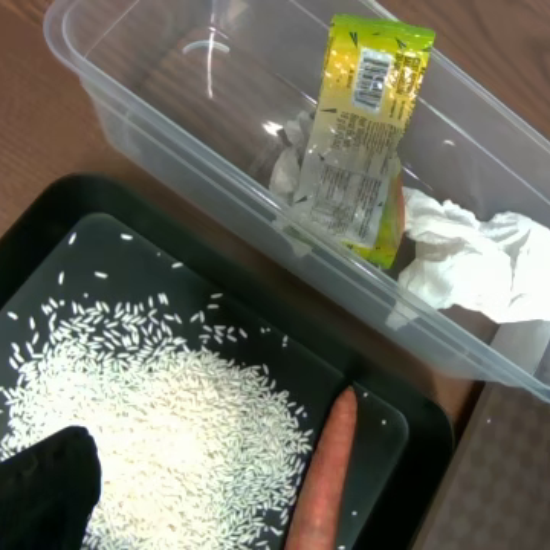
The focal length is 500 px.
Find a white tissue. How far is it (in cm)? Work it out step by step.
Position in the image: (482, 268)
Edge pixels: (472, 309), (494, 217)
Span in pixels = √((494 - 472)² + (309 - 217)²) = 95 px
Physical span ≈ 6.2 cm
Depth = focal length · physical span / span in pixels = 500 · 6.2 / 95 = 32.6 cm
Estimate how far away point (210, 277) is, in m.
0.306
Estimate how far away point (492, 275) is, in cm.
30.8
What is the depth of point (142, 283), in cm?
29.3
